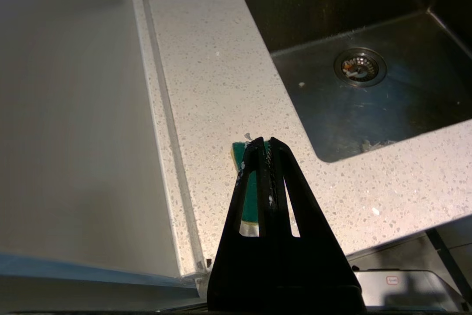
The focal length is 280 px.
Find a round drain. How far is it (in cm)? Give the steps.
Position in the image: (361, 68)
Opposite edges: (334, 67), (386, 67)
Size in the image = 386 - 334 = 52 px
Actual size ≈ 11.9 cm
Depth = focal length × actual size / size in the image = 280 × 11.9 / 52 = 64.1 cm
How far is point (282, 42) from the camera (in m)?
0.671
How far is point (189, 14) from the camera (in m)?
0.451
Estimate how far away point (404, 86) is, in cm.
62.6
